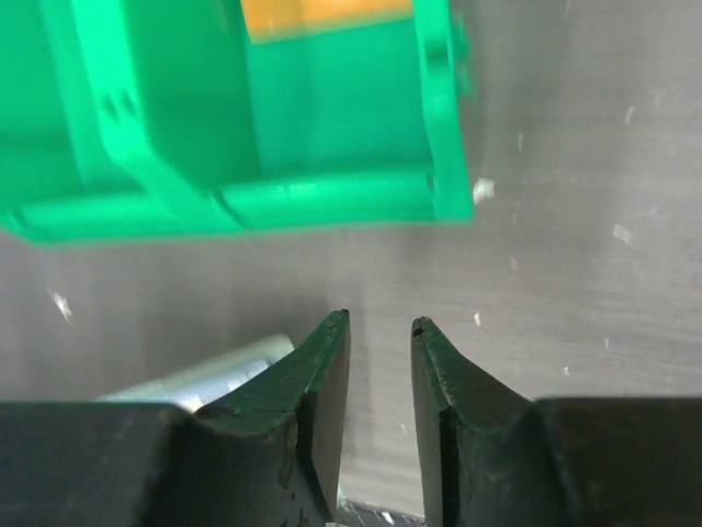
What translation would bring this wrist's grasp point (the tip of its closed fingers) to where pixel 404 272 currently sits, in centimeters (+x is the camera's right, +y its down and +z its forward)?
(1.9, -1.5, 9.4)

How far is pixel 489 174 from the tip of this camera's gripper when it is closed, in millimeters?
109

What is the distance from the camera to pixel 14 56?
0.866ft

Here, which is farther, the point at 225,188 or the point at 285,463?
the point at 225,188

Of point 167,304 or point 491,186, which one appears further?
point 167,304

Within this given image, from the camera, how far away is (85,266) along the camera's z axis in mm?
313

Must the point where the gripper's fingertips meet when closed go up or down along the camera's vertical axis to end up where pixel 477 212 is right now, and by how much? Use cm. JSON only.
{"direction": "up", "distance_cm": 4.4}

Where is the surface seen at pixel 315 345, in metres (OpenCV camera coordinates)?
(-0.008, 0.020, 0.115)

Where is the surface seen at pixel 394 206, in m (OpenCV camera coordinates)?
(0.018, -0.023, 0.193)

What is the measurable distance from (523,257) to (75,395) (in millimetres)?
316

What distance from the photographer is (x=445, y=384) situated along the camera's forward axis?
0.289ft

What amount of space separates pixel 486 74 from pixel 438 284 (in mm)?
102

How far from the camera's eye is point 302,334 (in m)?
0.271

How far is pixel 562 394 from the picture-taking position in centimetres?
22.9

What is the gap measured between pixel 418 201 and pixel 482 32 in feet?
0.283

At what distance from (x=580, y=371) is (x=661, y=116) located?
121 millimetres

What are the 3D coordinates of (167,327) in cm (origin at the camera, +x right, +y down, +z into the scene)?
(-11.3, 4.0, 30.2)

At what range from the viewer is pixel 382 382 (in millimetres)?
261

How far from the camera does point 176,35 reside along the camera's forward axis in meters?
0.198

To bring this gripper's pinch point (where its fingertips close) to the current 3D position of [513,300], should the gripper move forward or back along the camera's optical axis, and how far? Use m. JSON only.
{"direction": "forward", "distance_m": 0.078}

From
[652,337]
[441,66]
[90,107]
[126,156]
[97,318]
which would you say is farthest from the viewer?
[97,318]

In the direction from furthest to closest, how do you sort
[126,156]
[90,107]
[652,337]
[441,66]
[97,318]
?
[97,318]
[90,107]
[652,337]
[126,156]
[441,66]

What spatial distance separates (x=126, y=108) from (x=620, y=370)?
0.241 metres

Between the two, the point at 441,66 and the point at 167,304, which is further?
the point at 167,304

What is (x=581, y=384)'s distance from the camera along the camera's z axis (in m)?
0.225

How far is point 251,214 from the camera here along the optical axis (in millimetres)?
214

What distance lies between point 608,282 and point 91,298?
1.002 feet
